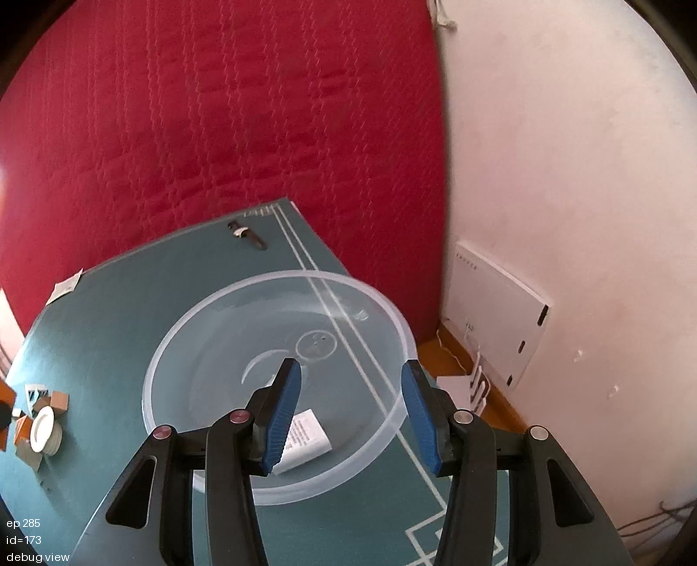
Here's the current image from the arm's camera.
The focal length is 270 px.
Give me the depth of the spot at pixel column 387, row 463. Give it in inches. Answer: approximately 5.9 inches
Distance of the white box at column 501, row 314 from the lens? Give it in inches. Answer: approximately 27.8 inches
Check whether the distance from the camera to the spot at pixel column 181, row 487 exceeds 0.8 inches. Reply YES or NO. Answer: YES
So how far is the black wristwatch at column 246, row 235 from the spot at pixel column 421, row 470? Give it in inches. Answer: approximately 17.8 inches
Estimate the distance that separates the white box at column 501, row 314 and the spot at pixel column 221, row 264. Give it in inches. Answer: approximately 28.9 inches
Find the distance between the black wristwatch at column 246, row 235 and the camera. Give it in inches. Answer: approximately 18.1 inches
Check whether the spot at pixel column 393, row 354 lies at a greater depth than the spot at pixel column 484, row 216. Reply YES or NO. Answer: NO
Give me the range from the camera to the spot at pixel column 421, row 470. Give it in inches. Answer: approximately 5.6 inches
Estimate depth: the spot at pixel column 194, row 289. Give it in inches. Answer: approximately 13.4 inches
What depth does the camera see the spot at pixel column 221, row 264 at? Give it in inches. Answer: approximately 15.4 inches
